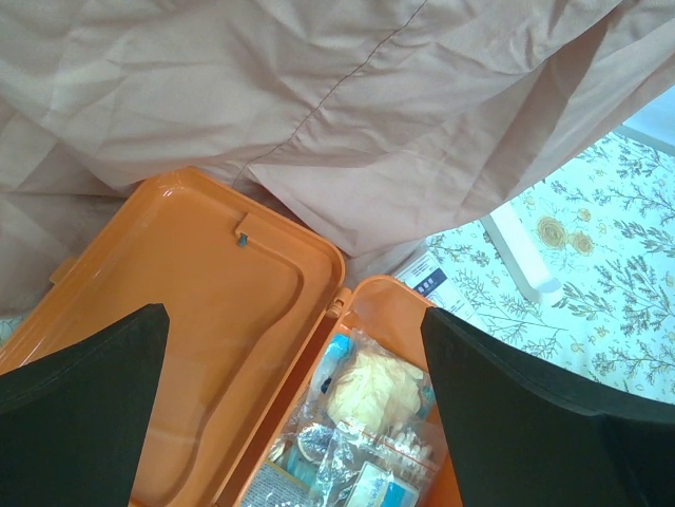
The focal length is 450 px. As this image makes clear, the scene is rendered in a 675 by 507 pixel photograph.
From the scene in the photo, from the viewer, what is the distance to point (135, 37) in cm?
18.5

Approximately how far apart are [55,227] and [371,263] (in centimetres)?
26.9

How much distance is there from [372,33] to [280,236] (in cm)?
16.3

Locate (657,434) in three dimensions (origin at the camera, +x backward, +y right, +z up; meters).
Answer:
(-0.055, 0.037, -0.021)

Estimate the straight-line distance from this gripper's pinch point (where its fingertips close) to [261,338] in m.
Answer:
0.151

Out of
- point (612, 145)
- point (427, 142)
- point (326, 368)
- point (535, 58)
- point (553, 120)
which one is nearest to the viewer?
point (535, 58)

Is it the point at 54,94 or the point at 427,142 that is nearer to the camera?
the point at 54,94

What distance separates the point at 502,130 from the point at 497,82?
87mm

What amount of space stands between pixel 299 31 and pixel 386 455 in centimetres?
30.4

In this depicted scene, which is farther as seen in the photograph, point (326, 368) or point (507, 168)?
point (326, 368)

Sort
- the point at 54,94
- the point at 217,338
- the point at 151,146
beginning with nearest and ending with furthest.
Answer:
1. the point at 54,94
2. the point at 151,146
3. the point at 217,338

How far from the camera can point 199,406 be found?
0.888 feet

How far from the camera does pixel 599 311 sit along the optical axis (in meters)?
0.511

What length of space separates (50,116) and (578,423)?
0.223 m

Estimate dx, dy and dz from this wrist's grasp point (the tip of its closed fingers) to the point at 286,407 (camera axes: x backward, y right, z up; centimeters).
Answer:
(-11.5, -1.7, -7.0)

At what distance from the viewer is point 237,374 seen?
279 mm

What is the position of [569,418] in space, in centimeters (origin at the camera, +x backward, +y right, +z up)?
(-7.2, 3.6, -2.6)

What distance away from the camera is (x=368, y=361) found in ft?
1.279

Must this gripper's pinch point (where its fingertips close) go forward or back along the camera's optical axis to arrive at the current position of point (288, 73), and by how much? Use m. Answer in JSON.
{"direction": "forward", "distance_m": 0.066}

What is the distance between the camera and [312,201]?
13.21 inches

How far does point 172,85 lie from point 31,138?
0.143 metres

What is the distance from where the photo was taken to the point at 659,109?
607mm

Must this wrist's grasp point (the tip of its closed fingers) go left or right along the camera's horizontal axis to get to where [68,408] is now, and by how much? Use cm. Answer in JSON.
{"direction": "left", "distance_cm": 3.7}

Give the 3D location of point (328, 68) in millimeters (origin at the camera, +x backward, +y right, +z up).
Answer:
(-212, -5, 86)

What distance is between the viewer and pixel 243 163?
0.990ft

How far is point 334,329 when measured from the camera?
286 millimetres

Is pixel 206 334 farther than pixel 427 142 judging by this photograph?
No
